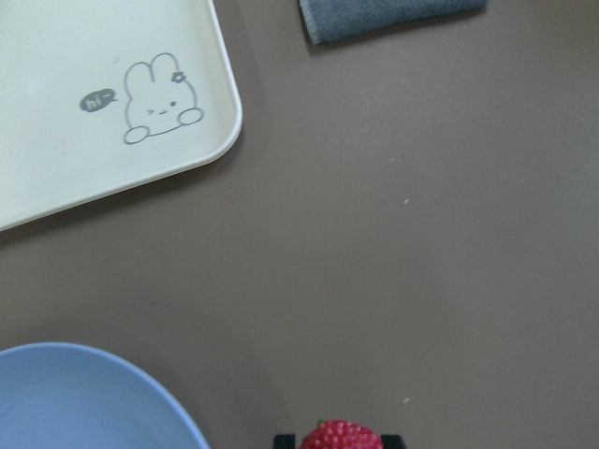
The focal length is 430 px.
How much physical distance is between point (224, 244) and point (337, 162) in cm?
9.1

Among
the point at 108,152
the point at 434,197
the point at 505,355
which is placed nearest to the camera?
the point at 505,355

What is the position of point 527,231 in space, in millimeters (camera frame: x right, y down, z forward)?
(133, 5, 254)

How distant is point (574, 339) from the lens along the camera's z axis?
0.238m

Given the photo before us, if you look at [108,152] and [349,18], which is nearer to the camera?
[349,18]

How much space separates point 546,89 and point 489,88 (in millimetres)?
34

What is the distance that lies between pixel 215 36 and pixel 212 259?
158 millimetres

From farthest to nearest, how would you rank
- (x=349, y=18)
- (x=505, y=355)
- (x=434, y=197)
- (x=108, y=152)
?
(x=108, y=152)
(x=349, y=18)
(x=434, y=197)
(x=505, y=355)

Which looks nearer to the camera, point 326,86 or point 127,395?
point 127,395

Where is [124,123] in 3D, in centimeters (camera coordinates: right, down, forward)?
(-12.7, -7.2, 31.2)

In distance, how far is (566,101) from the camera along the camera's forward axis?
0.877 feet

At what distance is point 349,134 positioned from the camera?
285 mm

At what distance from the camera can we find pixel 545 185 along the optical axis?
0.258 m

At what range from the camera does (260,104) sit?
11.78 inches

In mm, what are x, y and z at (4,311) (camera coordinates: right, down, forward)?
(-203, 60, 295)

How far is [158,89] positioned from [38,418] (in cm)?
23.2

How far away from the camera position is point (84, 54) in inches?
13.04

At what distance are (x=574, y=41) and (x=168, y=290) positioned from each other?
30.5cm

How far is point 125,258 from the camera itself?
11.41 inches

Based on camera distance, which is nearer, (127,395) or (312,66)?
(127,395)

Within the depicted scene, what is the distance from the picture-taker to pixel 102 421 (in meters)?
0.264

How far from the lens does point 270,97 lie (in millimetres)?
299

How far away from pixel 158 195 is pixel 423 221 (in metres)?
0.176
